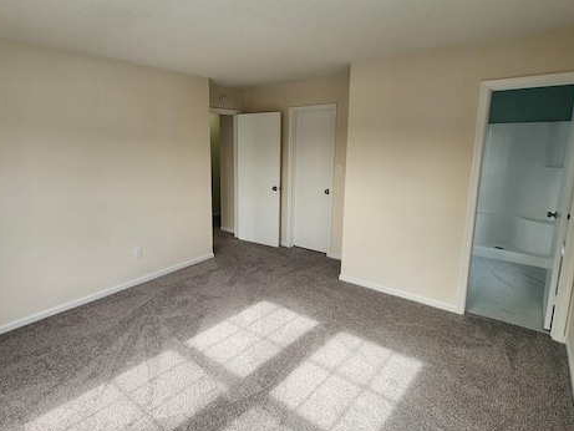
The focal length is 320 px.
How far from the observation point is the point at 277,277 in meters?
3.75

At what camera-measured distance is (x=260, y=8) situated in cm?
187

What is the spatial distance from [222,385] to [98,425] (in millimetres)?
707

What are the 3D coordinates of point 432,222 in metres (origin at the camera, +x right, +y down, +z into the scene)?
(1.28, 0.05, 3.14)

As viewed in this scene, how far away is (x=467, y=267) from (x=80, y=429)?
3086 mm

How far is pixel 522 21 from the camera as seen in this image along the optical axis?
228cm

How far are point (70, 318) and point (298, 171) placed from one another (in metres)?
3.23

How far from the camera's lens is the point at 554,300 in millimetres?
2890

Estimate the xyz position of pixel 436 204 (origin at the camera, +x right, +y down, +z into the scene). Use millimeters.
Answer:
(1303, -110, 3093)

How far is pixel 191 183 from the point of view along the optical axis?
3827 mm

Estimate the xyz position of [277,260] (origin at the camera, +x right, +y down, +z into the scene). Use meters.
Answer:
(-0.17, 0.58, 4.28)

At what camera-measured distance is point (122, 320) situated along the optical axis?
267cm

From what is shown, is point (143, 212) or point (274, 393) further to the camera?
point (143, 212)

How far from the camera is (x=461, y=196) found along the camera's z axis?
297 centimetres

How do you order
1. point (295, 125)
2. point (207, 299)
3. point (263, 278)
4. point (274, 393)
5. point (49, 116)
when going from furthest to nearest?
1. point (295, 125)
2. point (263, 278)
3. point (207, 299)
4. point (49, 116)
5. point (274, 393)

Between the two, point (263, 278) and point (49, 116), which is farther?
point (263, 278)

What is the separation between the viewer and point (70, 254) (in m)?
2.74

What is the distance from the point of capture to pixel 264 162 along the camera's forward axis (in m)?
4.70

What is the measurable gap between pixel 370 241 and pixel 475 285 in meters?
1.32

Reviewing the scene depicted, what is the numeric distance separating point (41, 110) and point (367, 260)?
3353 millimetres

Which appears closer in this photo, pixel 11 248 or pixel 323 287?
pixel 11 248

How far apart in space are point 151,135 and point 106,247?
49.1 inches

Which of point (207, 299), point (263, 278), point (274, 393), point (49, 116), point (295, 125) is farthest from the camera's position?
point (295, 125)
